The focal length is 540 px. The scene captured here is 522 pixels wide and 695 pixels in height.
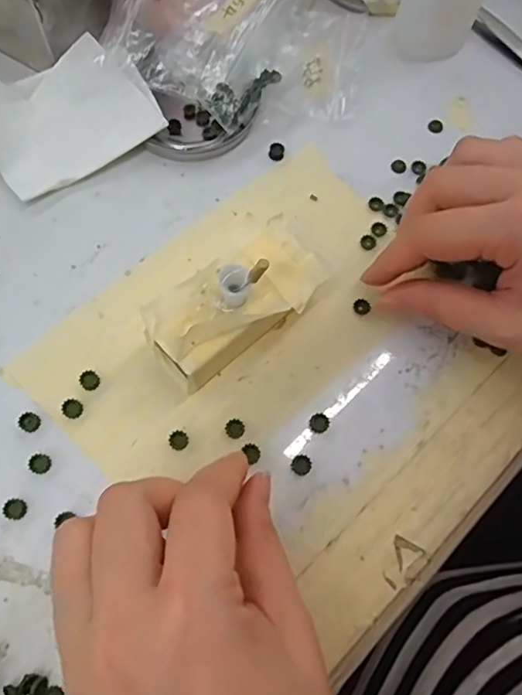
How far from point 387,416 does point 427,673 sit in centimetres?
15.3

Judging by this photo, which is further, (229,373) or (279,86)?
(279,86)

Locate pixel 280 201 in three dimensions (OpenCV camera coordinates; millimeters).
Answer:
(10, -80, 292)

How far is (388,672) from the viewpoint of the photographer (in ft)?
1.02

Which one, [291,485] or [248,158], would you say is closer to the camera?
[291,485]

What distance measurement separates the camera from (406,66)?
1.072 feet

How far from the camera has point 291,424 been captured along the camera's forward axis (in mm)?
256

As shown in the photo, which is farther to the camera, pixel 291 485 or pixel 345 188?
pixel 345 188

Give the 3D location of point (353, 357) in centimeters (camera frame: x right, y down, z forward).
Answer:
(4.5, 0.5, 26.8)

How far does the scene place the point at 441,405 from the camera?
0.862ft

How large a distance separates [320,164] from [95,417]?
0.594 ft

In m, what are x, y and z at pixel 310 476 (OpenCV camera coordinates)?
(0.022, 0.058, 0.249)

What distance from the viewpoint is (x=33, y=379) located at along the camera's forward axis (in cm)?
25.5

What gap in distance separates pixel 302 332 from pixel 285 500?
3.17 inches

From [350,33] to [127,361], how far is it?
23.4cm

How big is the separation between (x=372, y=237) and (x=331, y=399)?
3.56 inches

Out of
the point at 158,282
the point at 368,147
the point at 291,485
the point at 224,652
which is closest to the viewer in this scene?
the point at 224,652

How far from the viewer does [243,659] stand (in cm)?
14.7

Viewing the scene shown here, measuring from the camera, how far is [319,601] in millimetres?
235

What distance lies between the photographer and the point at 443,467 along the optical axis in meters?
0.25

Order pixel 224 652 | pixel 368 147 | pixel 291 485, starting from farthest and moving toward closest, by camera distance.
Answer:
pixel 368 147
pixel 291 485
pixel 224 652

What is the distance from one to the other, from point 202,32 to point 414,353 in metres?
0.20

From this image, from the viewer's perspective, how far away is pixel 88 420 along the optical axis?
0.25 metres
